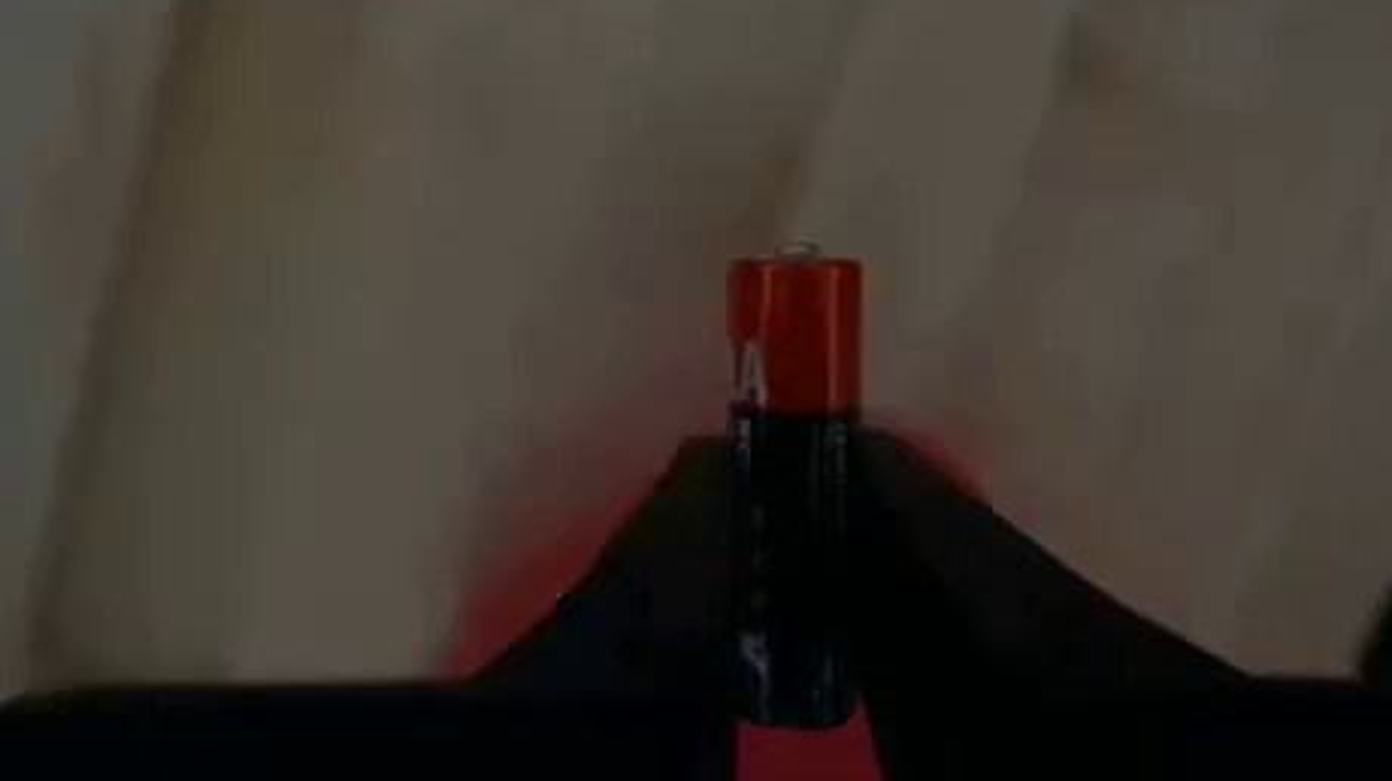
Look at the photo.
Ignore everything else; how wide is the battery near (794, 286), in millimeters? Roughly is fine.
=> Around 11 mm across.
